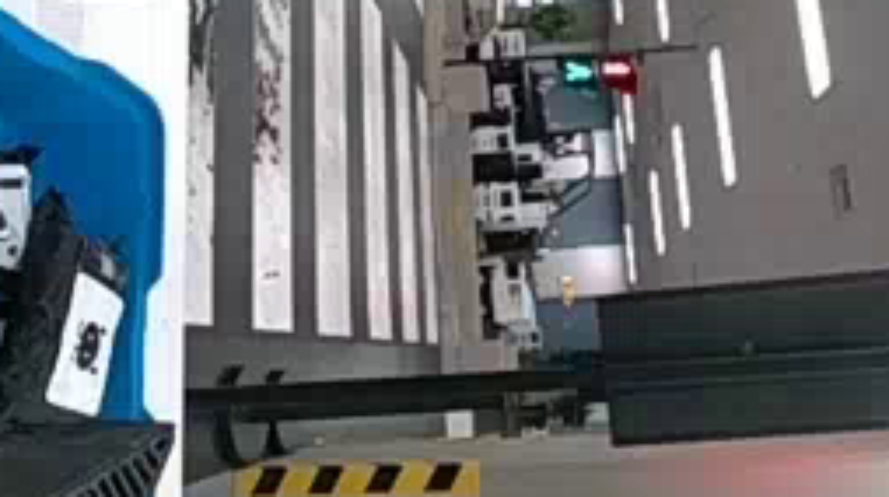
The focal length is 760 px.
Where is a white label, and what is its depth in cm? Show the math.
Position in the image: (85, 355)
Edge pixels: (71, 407), (102, 285)
Apparent span = sqrt((102 - 71)^2 + (407 - 285)^2) = 126 px
True span ≈ 6.5 cm
Depth = focal length * true span / apparent span = 760 * 6.5 / 126 = 39.2 cm
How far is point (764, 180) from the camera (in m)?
5.628
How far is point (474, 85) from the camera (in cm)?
720.5
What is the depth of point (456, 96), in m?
7.241
